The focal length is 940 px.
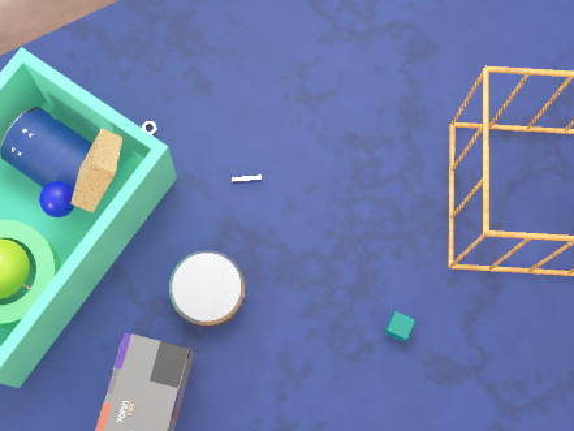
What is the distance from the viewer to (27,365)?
40.58 inches

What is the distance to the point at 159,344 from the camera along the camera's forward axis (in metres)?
1.00

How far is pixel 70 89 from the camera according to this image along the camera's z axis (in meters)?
1.02

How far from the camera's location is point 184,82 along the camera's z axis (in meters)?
1.15

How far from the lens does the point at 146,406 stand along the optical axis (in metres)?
0.98

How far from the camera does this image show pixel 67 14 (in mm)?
1443

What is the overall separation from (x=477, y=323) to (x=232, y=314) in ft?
0.92

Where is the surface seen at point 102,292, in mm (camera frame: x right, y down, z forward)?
(-213, 89, 1085)

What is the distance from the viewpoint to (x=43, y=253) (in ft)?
3.42

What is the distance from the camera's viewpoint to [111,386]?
3.246 ft

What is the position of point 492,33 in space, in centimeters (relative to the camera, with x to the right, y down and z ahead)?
(25.6, -22.7, 117.9)

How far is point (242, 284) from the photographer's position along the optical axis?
105.9 cm

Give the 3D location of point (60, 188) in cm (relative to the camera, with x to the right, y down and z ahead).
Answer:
(-24.5, -3.0, 101.5)
